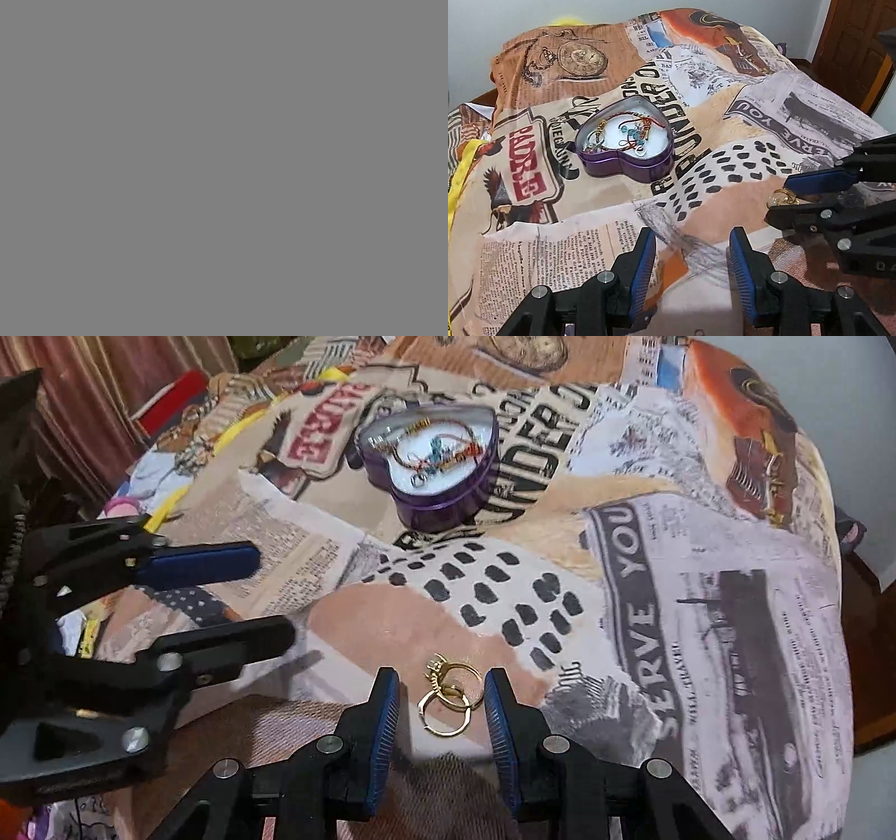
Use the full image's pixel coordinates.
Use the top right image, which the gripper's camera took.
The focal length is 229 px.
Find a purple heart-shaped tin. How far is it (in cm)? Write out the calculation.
Position in the image: (627, 143)
Edges: (584, 169), (669, 123)
Size in pixels = sqrt((669 - 584)^2 + (169 - 123)^2) = 97 px
True size ≈ 10.0 cm
Distance = focal length * true size / size in pixels = 229 * 10.0 / 97 = 23.6 cm
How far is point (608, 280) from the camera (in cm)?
7.5
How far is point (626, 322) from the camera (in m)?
0.07
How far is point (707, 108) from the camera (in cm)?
27.7
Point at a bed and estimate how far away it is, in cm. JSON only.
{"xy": [804, 115], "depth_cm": 27.8}
